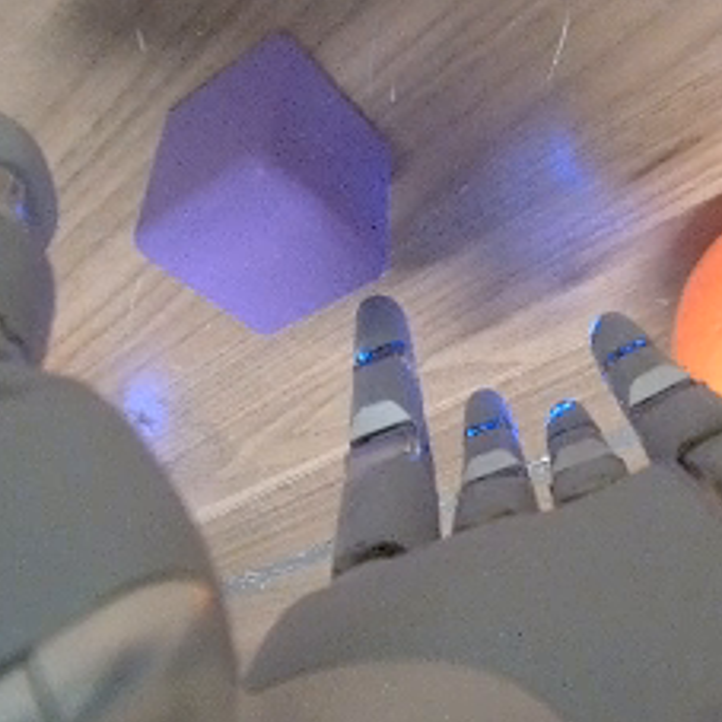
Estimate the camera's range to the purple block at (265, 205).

14.4 cm.

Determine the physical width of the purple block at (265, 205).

5.3 cm.

